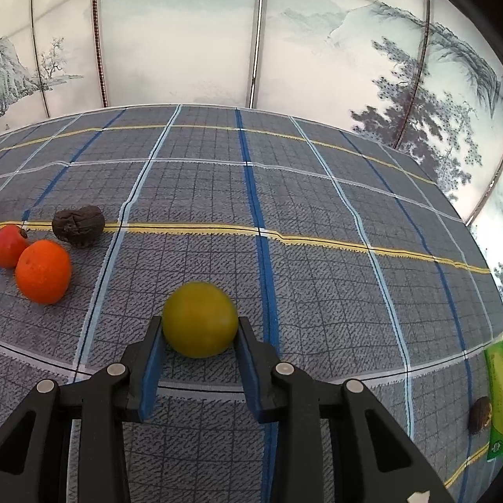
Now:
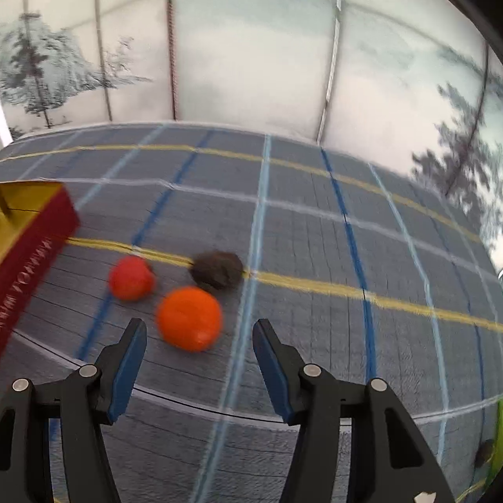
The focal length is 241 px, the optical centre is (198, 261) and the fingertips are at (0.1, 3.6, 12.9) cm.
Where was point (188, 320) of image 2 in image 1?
[31, 270]
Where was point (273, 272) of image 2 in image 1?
[143, 220]
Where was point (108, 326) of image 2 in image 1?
out of view
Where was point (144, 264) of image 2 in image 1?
[19, 231]
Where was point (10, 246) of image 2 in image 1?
out of view
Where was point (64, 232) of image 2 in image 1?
out of view
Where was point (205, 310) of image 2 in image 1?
[45, 256]
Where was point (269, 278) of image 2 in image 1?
[138, 227]
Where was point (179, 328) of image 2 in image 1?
[25, 280]
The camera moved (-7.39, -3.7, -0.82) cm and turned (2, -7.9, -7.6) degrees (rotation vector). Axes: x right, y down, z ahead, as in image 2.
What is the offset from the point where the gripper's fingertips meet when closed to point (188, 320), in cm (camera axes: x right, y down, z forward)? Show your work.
Same point in image 1: (31, 270)
Lens distortion: too large to triangulate
Depth by eye ≈ 13.6 cm
Right of the camera = (x - centre x) * depth / focal length = (188 - 198) * 13.6 / 241 = -0.6 cm
Down from the camera = (y - centre y) * depth / focal length = (320 - 261) * 13.6 / 241 = 3.3 cm
From the fingertips = (right, down, depth) - fingertips = (-0.6, 3.3, 13.6) - (0.1, 3.6, 12.9) = (-0.7, -0.3, 0.7) cm
Would closing now pinch that exact spot? maybe
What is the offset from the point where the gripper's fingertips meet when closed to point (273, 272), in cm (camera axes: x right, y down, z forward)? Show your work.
Same point in image 1: (143, 220)
Lens distortion: small
Without the rotation = (143, 220) rotated by (-2, 7.9, 7.6) degrees = (182, 225)
Parallax in x = 182 - 273 = -91 px
Pixels from centre = 182 - 198 = -16 px
Depth = (focal length * move right - pixels from centre * move ahead) / parallax = (241 * (-7.39) - (-16) * (-0.82)) / (-91) = (-1780.99 - 13.12) / (-91) = -1794.11 / (-91) = 19.7 cm
Right of the camera ≈ 6.3 cm
Down from the camera ≈ 0.9 cm
From the fingertips = (right, down, depth) - fingertips = (6.3, 0.9, 19.7) - (0.1, 3.6, 12.9) = (6.2, -2.7, 6.8) cm
Would closing now pinch that exact spot? no
